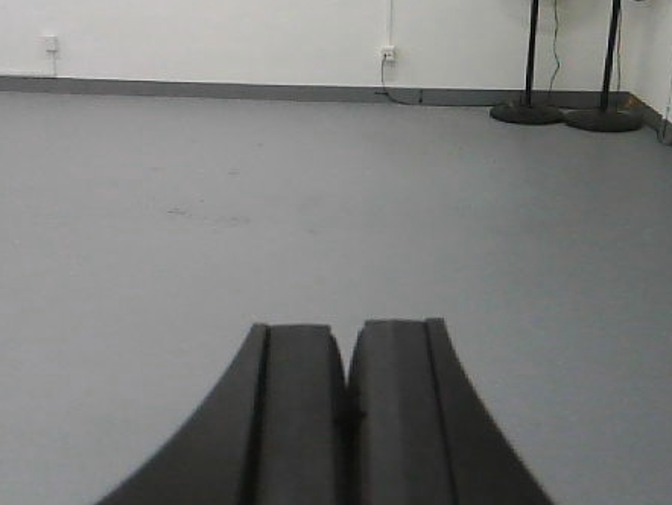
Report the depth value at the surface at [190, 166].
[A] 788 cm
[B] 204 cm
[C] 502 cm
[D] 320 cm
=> [D]
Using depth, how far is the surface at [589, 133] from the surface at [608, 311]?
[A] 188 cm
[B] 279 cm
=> [A]
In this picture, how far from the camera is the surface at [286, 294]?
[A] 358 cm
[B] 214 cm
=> [B]
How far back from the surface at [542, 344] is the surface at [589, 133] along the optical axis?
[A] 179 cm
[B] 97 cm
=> [A]
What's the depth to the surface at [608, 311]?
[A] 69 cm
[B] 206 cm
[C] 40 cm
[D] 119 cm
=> [B]
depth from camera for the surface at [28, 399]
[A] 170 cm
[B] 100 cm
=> [A]
